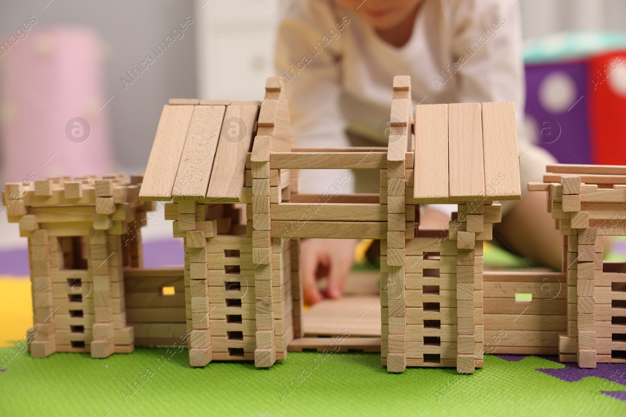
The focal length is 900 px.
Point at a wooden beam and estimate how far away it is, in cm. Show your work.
Position in the image: (328, 160)
Edge pixels: (270, 160), (386, 159)
Apparent size = sqrt((386 - 270)^2 + (160 - 159)^2) = 116 px
Real size: about 10.3 cm
Distance from the camera = focal length * real size / apparent size = 900 * 10.3 / 116 = 79.9 cm
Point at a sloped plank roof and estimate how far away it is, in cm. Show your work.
Position in the image: (200, 150)
Edge pixels: (142, 199), (258, 101)
Apparent size = sqrt((258 - 142)^2 + (199 - 101)^2) = 152 px
Real size: about 13.8 cm
Distance from the camera = focal length * real size / apparent size = 900 * 13.8 / 152 = 81.7 cm
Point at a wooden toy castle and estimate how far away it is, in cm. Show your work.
Position in the image: (270, 229)
Edge pixels: (29, 242), (594, 256)
Apparent size = sqrt((594 - 29)^2 + (256 - 242)^2) = 565 px
Real size: about 51.3 cm
Distance from the camera = focal length * real size / apparent size = 900 * 51.3 / 565 = 81.7 cm
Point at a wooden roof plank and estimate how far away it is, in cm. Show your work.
Position in the image: (500, 151)
Edge pixels: (497, 102), (504, 199)
Apparent size = sqrt((504 - 497)^2 + (199 - 102)^2) = 97 px
Real size: about 8.3 cm
Distance from the camera = focal length * real size / apparent size = 900 * 8.3 / 97 = 77.0 cm
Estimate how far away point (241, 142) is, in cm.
82.3
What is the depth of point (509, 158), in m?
0.770
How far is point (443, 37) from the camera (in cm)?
113.7
